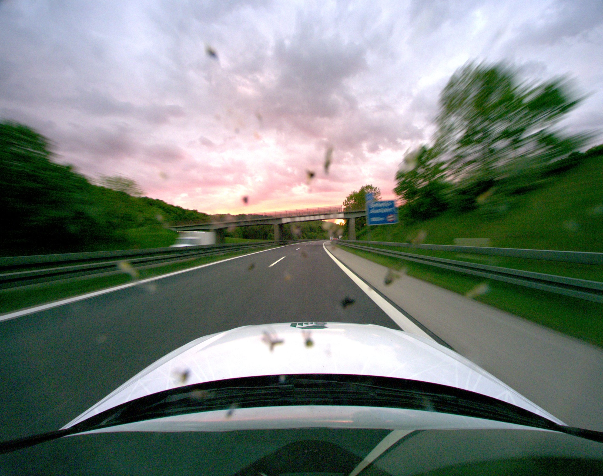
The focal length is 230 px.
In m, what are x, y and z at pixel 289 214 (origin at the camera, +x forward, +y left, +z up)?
(46.22, 3.25, 4.47)

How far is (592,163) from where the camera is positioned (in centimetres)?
1287

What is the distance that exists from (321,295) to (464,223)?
1385 cm

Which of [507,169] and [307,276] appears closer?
[307,276]

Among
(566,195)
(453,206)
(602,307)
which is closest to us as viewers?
(602,307)

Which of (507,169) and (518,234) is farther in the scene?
(507,169)

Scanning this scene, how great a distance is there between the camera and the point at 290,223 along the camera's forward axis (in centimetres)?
5099

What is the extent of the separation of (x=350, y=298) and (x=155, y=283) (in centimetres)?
677

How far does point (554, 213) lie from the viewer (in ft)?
31.2

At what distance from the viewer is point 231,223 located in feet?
159

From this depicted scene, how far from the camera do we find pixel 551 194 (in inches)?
461

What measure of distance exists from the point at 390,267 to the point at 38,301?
1215 cm

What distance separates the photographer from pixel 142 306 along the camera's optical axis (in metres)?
5.24

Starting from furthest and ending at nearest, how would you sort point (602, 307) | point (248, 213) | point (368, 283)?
point (248, 213) > point (368, 283) > point (602, 307)

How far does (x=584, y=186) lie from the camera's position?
1014 centimetres

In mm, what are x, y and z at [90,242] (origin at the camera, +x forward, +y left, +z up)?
(27555, 26232, -739)

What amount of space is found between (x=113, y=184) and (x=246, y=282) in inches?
1397

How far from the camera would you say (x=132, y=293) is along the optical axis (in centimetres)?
650

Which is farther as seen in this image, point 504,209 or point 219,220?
point 219,220

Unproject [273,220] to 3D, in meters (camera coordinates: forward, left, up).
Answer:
(47.08, 6.64, 3.33)

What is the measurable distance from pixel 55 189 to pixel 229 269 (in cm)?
2241

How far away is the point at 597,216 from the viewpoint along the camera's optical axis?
24.6ft

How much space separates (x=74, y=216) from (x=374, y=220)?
93.4 feet
